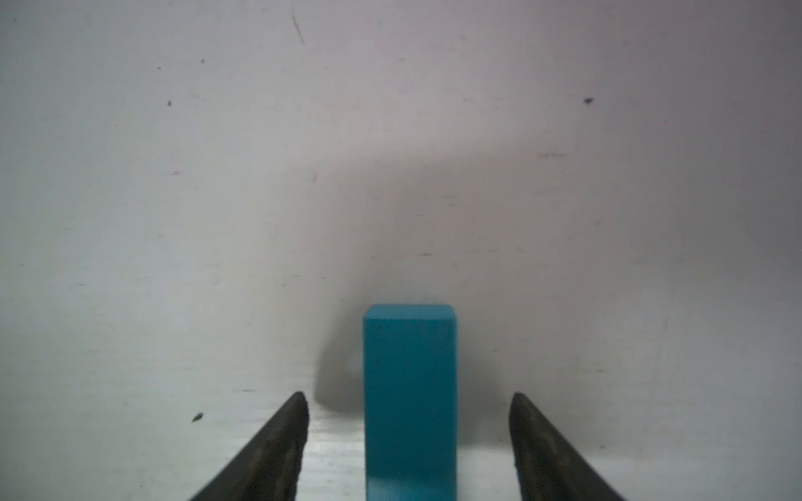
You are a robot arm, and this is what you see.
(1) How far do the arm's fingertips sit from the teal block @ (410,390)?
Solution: around 0.013 metres
